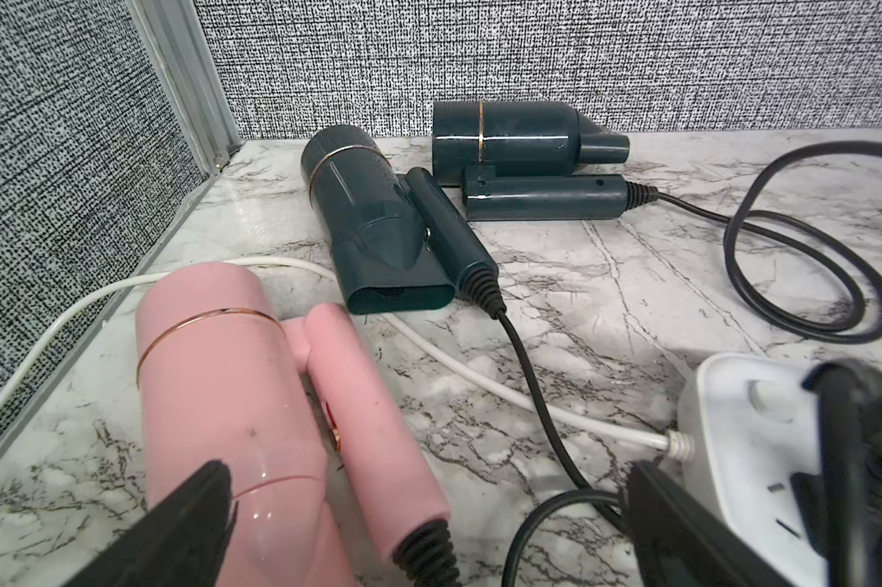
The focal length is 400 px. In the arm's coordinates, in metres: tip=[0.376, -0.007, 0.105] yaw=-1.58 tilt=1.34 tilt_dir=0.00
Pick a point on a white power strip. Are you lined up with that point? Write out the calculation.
White power strip: at (746, 405)
Going straight down, the gripper lands at: (428, 580)
Offset right in the picture ≈ 0.138 m
Offset up in the picture ≈ 0.051 m
Picture right, in the arm's axes = (cos(yaw), sin(yaw)) = (cos(-1.58), sin(-1.58)) = (-0.009, -1.000)
Picture up, in the arm's axes = (-sin(yaw), cos(yaw)) = (1.000, -0.009)
Move = offset right × picture right + offset up × picture up = 0.138 × (-0.009, -1.000) + 0.051 × (1.000, -0.009) = (0.050, -0.138) m
Goal = tip + move = (0.376, -0.007) + (0.050, -0.138) = (0.426, -0.145) m
Distance to move = √(0.050² + (-0.138)²) = 0.147 m
Lined up (within 0.02 m)? 0.147 ≥ 0.02, so no
